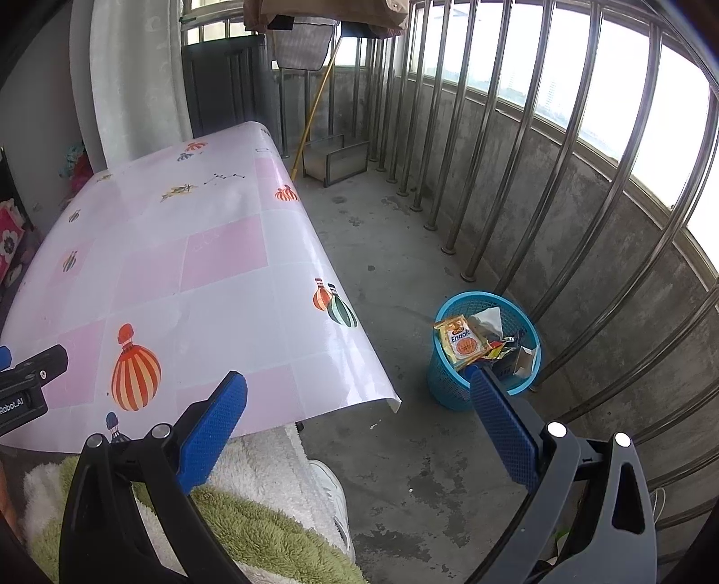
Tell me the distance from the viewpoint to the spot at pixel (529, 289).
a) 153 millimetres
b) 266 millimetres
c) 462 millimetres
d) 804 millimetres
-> d
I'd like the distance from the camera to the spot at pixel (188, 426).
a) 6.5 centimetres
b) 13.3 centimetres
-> a
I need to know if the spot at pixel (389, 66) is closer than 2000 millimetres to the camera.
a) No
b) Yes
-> b
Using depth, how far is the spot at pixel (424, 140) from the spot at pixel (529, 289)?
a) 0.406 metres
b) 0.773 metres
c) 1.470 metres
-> b
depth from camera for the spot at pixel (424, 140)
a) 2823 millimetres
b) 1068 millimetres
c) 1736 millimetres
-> b
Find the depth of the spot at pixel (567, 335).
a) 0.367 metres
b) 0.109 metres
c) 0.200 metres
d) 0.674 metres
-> d
